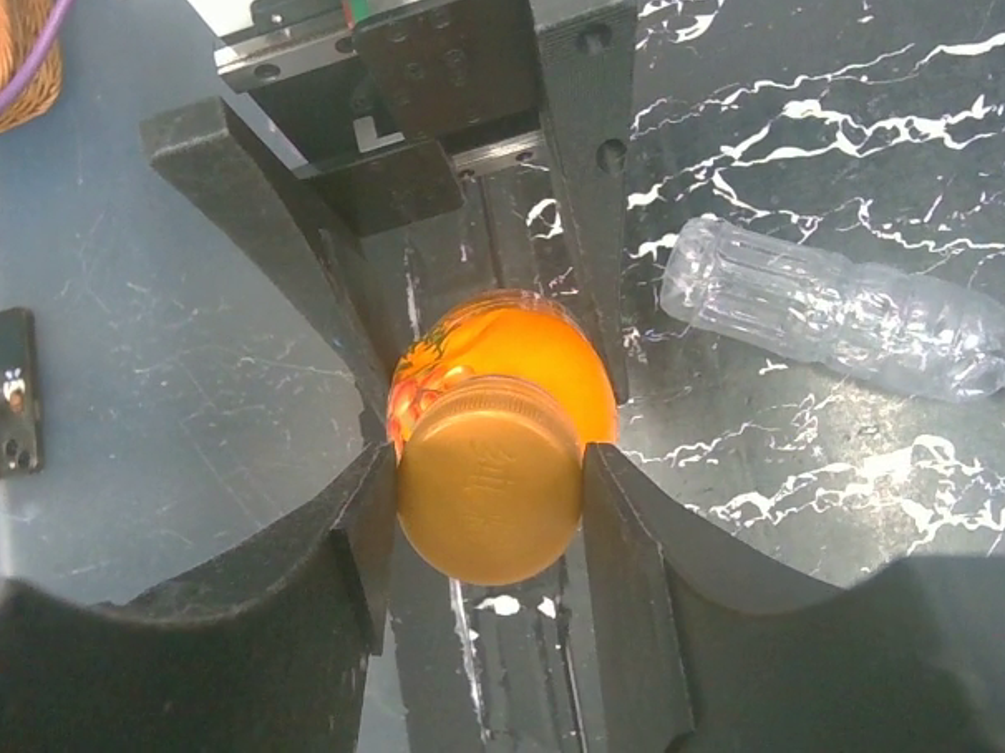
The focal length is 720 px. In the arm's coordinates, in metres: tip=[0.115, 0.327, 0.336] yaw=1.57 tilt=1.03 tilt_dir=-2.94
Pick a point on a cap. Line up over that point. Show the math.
Cap: pixel (490, 480)
Spot straight below the gripper: (492, 454)
Offset right in the picture ~ 0.001 m
Offset up in the picture ~ -0.005 m
Picture right, in the arm's axes = (cos(yaw), sin(yaw)) = (cos(1.57), sin(1.57)) = (0.001, 1.000)
Picture up, in the arm's axes = (-sin(yaw), cos(yaw)) = (-1.000, 0.001)
Move = offset right * picture right + offset up * picture up = 0.001 * (0.001, 1.000) + (-0.005) * (-1.000, 0.001) = (0.005, 0.001) m
New position = tip + move = (0.115, 0.327) + (0.005, 0.001) = (0.120, 0.328) m
Distance to move = sqrt(0.005**2 + 0.001**2) = 0.005 m
Lined up already (within 0.02 m)? 0.005 < 0.02, so yes
